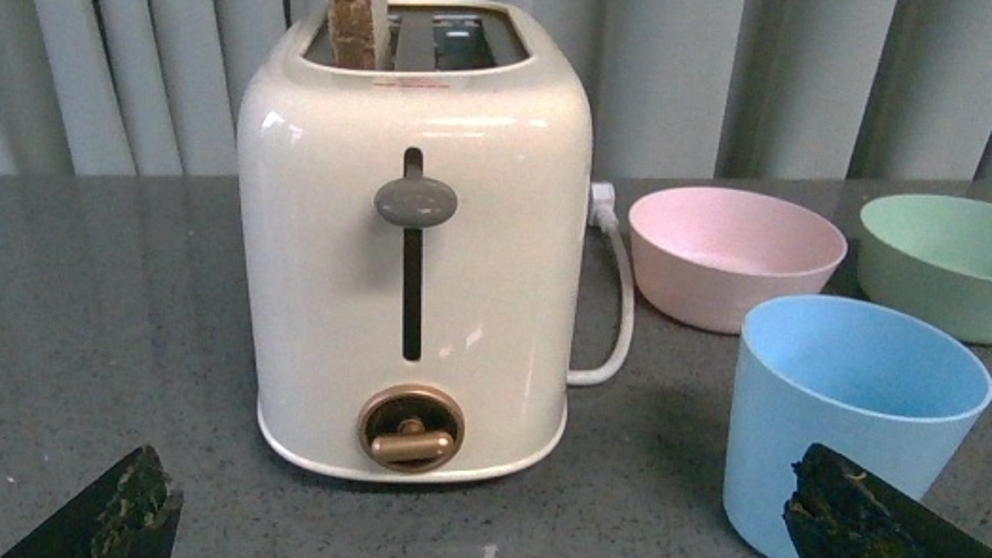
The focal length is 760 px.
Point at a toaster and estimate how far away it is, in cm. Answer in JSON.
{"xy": [414, 192], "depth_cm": 22.2}
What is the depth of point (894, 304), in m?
0.42
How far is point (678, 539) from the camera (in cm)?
28.9
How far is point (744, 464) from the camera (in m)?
0.27
